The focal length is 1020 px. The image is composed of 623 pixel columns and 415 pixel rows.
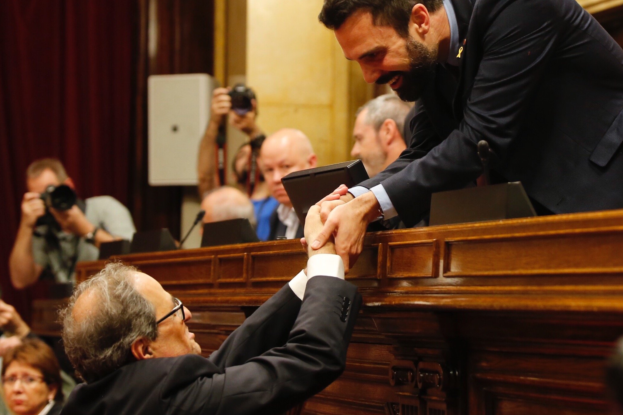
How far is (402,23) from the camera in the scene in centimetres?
194

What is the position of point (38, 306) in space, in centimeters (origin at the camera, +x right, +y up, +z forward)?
(-121, -44, 457)

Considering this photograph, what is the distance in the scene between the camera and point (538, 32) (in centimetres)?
185

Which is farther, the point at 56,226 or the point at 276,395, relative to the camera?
the point at 56,226

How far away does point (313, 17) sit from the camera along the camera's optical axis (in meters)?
5.88

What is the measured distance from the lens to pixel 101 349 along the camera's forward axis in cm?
175

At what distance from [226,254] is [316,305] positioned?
0.65 meters

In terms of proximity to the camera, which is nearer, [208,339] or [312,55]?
[208,339]

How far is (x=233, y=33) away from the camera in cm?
627

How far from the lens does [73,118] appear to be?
6338 millimetres

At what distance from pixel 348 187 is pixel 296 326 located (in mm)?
350

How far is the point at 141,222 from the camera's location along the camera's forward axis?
6.23 metres

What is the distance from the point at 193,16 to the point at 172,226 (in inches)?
54.5

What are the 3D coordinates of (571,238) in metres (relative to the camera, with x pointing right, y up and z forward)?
(0.34, -0.04, 1.33)

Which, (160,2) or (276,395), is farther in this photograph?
(160,2)

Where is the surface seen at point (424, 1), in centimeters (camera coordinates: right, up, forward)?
(22, 40, 196)

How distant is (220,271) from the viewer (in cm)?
230

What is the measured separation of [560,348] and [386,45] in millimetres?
726

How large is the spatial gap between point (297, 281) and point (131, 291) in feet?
0.96

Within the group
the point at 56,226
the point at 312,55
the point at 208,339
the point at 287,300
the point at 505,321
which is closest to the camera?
the point at 505,321

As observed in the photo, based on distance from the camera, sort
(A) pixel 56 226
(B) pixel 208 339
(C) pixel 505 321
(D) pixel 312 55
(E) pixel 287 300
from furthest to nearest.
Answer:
1. (D) pixel 312 55
2. (A) pixel 56 226
3. (B) pixel 208 339
4. (E) pixel 287 300
5. (C) pixel 505 321

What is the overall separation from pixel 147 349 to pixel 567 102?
2.92 feet

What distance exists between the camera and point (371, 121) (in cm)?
344
